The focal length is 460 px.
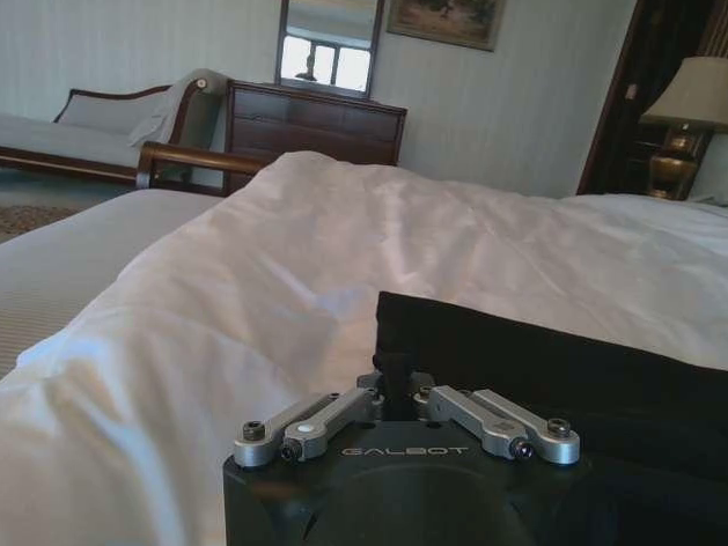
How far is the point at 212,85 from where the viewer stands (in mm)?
2695

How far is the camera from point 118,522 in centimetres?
17.4

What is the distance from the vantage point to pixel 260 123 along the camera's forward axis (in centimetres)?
296.8

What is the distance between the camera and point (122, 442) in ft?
0.66

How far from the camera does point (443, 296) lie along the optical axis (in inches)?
18.82

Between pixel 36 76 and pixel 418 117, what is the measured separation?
273.0 centimetres

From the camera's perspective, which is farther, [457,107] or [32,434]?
[457,107]

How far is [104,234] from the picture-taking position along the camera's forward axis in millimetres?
1019

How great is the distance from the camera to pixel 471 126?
11.520 feet

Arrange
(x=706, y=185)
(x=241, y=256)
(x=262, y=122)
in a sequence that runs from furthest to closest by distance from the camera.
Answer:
(x=262, y=122) → (x=706, y=185) → (x=241, y=256)

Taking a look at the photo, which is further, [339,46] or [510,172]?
[510,172]

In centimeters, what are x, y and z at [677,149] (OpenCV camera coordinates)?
(163.3, -64.2, 235.9)

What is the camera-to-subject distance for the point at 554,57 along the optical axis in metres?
3.38

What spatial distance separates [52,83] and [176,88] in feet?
4.13

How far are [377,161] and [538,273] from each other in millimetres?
2577

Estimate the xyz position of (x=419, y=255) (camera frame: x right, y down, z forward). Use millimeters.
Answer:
(76, -24, 622)

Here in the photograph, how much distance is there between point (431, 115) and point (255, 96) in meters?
1.32

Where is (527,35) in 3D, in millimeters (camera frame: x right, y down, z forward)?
(1189, -1733, 3321)

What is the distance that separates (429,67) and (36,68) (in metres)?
2.78

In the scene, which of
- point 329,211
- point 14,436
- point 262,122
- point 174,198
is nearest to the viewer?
point 14,436

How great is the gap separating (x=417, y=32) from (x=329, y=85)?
2.383 feet

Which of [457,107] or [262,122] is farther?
[457,107]

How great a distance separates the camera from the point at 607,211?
4.984 ft
